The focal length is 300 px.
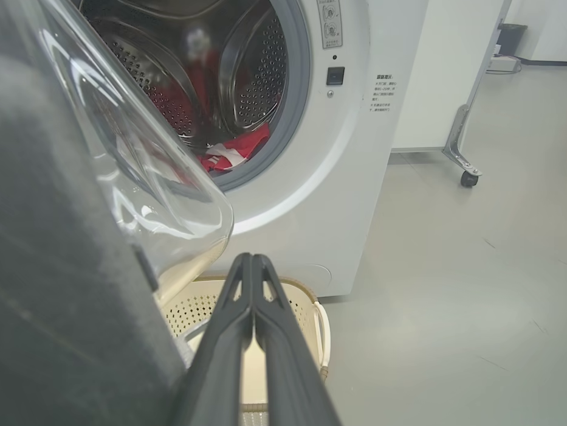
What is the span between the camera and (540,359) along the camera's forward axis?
22.92 inches

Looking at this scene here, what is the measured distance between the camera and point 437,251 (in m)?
0.820

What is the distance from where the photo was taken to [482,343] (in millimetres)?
604

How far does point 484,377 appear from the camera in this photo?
0.544 meters

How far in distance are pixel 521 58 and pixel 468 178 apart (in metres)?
2.350

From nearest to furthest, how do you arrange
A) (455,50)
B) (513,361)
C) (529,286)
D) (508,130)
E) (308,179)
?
(308,179), (513,361), (529,286), (455,50), (508,130)

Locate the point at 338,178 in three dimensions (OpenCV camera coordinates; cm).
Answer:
(7.9, -5.0, 45.3)

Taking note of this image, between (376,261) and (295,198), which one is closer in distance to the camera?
(295,198)

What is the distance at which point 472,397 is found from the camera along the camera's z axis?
513mm

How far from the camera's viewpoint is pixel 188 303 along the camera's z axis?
518 millimetres

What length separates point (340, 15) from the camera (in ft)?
1.142

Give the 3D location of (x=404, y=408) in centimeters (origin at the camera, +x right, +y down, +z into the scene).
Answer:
(20.0, 32.3, 48.9)

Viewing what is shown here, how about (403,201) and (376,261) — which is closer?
(376,261)

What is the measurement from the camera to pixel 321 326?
455 millimetres

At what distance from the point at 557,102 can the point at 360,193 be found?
2344 millimetres

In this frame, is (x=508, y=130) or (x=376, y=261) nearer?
(x=376, y=261)

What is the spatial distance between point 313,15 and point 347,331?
0.535 meters

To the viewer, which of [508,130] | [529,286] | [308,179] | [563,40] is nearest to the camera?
[308,179]

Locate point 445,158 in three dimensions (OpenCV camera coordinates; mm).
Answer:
(645, -216, 1278)

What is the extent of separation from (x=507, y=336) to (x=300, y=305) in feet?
1.443

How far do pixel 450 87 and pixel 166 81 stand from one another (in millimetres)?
913

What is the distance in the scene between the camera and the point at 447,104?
3.541ft

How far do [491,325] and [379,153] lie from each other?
47.5cm
